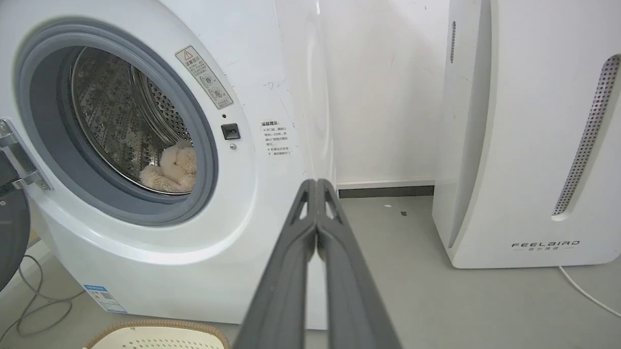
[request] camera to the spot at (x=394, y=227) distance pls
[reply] 81.3 cm
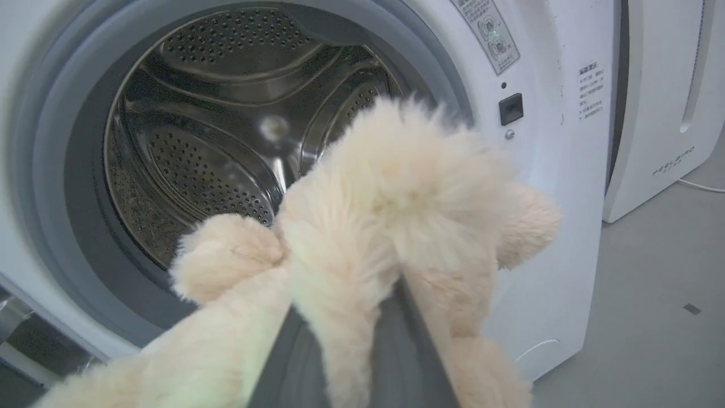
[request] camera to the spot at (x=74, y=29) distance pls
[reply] 13.9 cm
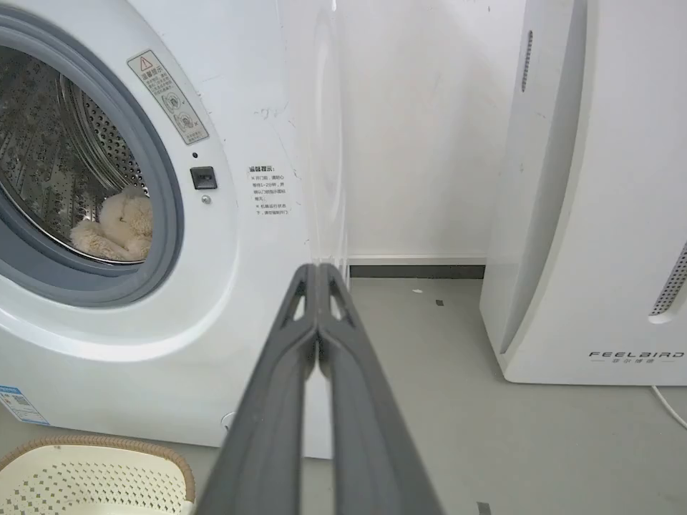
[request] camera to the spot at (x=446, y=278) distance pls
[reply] 96.8 cm
